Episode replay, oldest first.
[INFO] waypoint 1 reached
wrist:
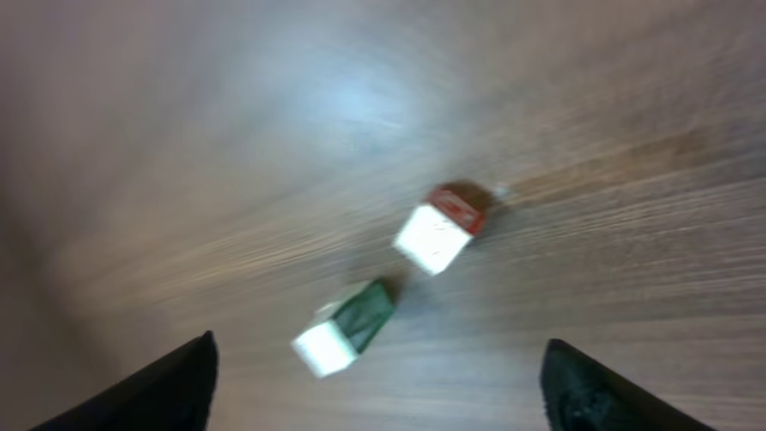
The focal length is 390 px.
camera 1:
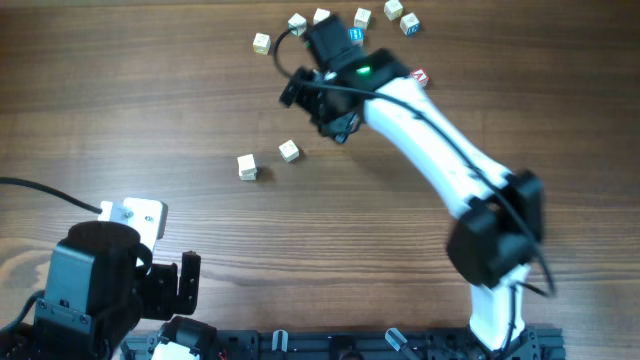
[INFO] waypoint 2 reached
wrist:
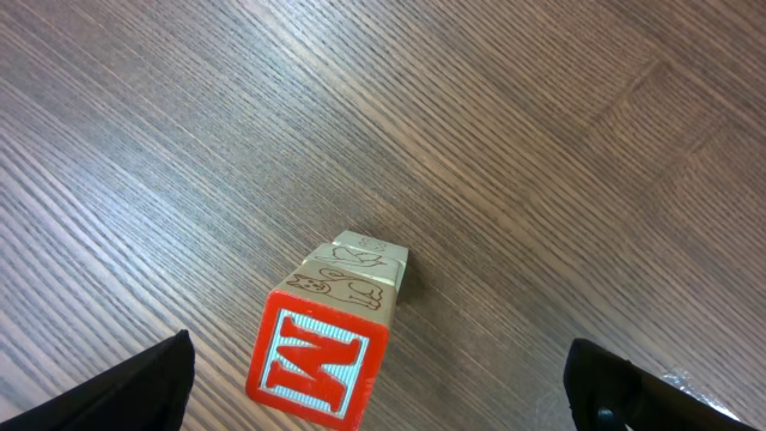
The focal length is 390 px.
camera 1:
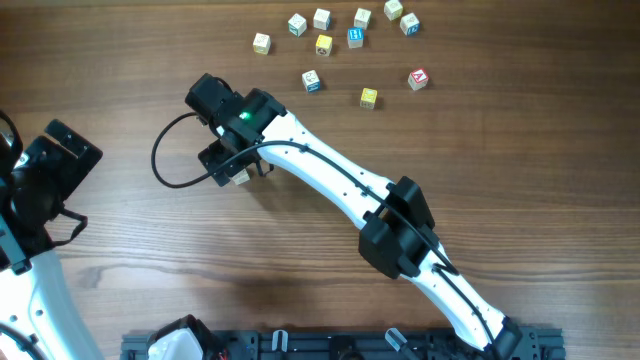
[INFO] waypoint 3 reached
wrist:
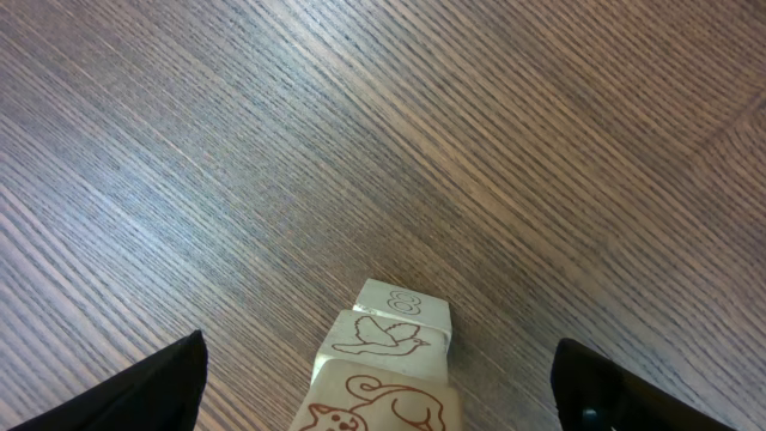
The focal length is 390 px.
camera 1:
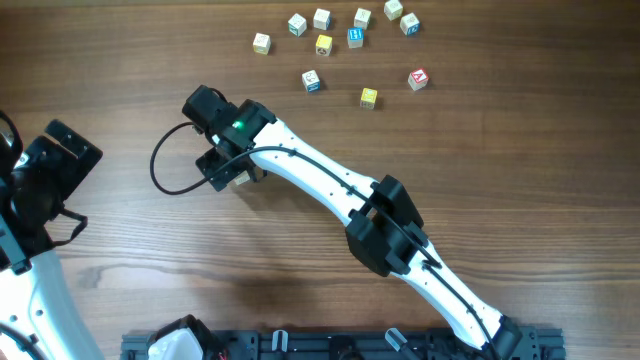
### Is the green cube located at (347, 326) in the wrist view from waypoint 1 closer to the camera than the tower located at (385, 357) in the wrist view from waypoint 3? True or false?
false

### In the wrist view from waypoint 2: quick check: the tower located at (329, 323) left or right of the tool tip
left

